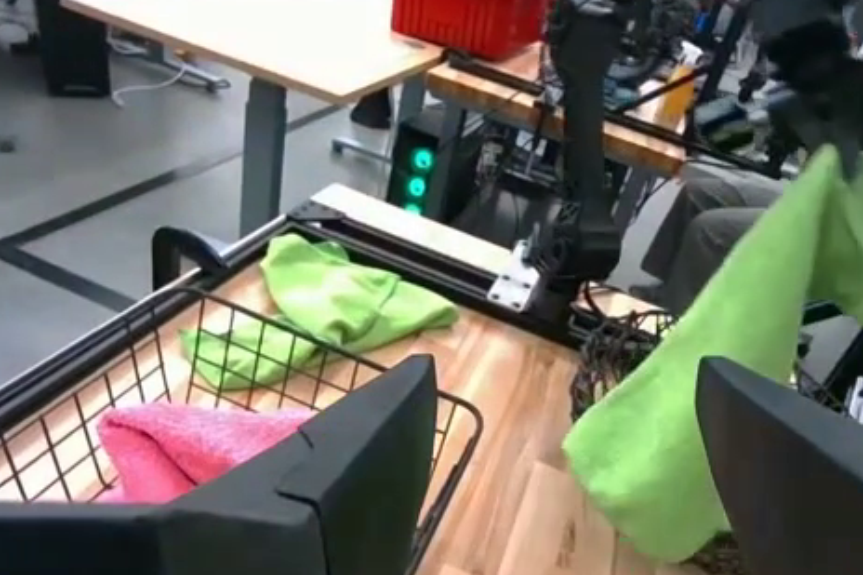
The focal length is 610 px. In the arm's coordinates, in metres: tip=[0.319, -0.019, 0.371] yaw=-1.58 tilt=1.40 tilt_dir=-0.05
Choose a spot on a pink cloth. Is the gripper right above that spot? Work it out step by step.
Pink cloth: pixel (173, 445)
Spot straight below the gripper: below the picture
Error right in the picture: about -0.178 m
Error up in the picture: about 0.211 m
Picture right, in the arm's axes = (cos(yaw), sin(yaw)) = (cos(-1.58), sin(-1.58)) = (-0.009, -1.000)
Picture up, in the arm's axes = (-sin(yaw), cos(yaw)) = (1.000, -0.009)
Move = error right * picture right + error up * picture up = -0.178 * (-0.009, -1.000) + 0.211 * (1.000, -0.009) = (0.213, 0.176) m
New position = tip + move = (0.319, -0.019) + (0.213, 0.176) = (0.532, 0.157) m
Distance to move = sqrt(0.213^2 + 0.176^2) = 0.276 m
Lined up (within 0.02 m)? 0.276 >= 0.02, so no
